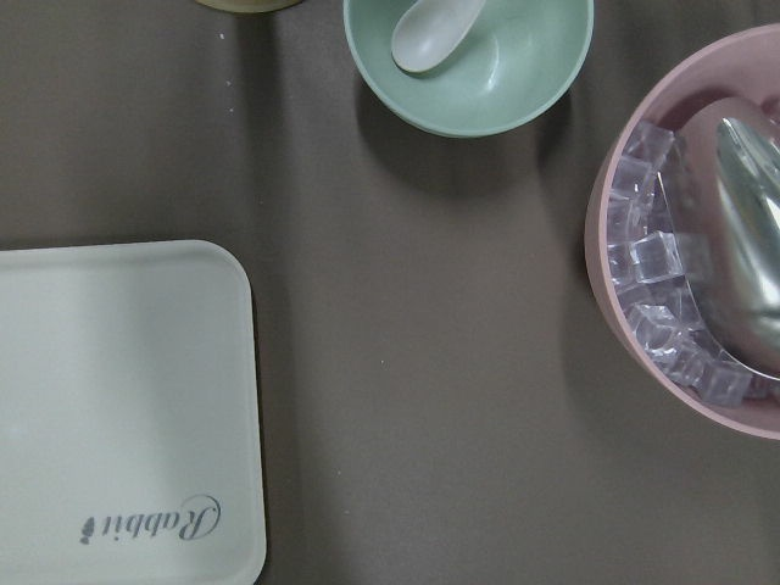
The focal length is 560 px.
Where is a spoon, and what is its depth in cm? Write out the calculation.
Pixel: (724, 207)
Opposite edges: (723, 99), (723, 346)
Span in the image = 346 − 99 = 247 px
Actual span ≈ 13.1 cm
Distance = focal length × actual span / span in the image = 560 × 13.1 / 247 = 29.7 cm
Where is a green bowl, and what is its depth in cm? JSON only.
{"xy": [521, 55], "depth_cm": 34.4}
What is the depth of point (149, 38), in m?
0.353
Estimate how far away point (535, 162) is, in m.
0.358
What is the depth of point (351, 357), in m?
0.356
